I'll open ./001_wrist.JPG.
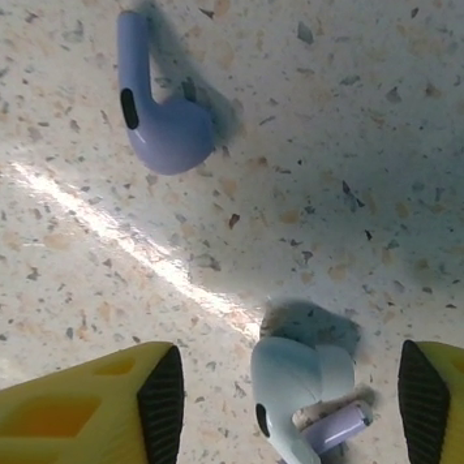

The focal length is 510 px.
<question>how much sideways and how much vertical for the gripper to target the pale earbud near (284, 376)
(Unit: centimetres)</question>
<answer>left 0.1 cm / down 1.5 cm</answer>
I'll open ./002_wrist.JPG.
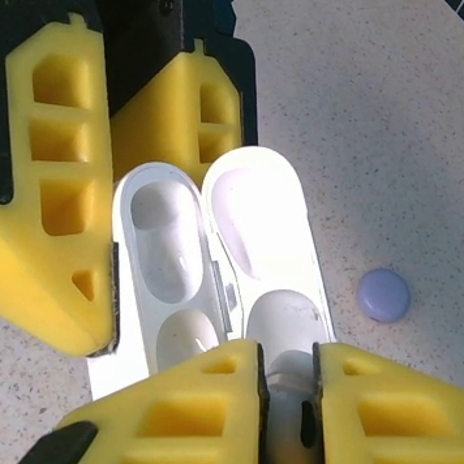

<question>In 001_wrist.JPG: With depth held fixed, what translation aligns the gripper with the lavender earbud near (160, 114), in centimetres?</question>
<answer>left 2.5 cm / up 4.0 cm</answer>
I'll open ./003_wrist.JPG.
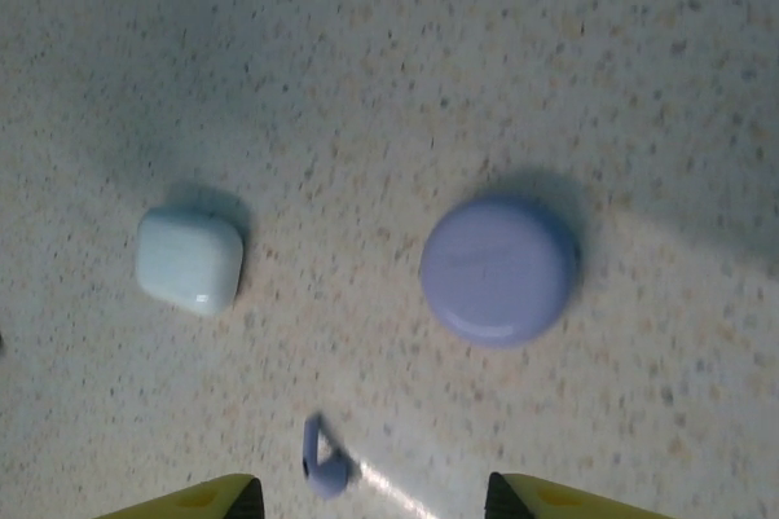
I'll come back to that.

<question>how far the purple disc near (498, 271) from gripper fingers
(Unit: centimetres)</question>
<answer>about 8.7 cm</answer>
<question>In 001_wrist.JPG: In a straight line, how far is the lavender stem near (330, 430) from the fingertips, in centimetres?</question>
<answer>about 3.9 cm</answer>
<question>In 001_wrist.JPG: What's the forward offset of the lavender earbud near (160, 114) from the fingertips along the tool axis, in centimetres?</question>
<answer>about 2.4 cm</answer>
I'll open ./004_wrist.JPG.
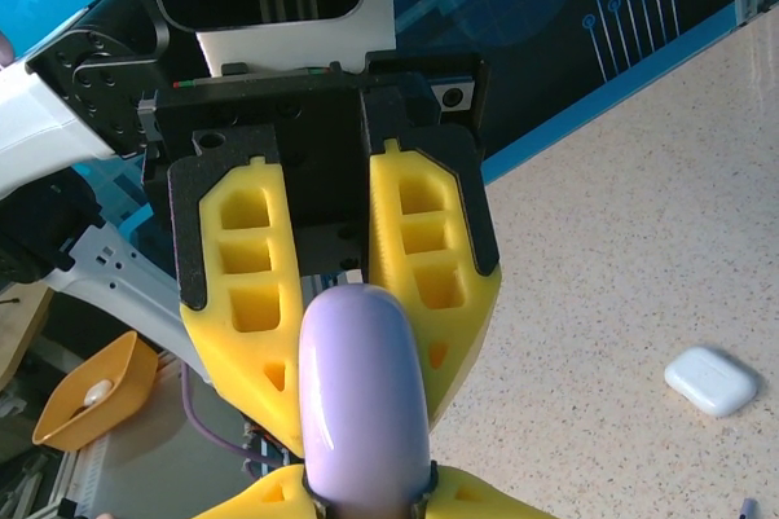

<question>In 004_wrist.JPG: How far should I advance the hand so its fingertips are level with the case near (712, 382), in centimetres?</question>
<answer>about 26.3 cm</answer>
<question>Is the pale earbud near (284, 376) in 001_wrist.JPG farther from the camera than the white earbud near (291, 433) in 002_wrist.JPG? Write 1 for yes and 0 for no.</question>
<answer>1</answer>
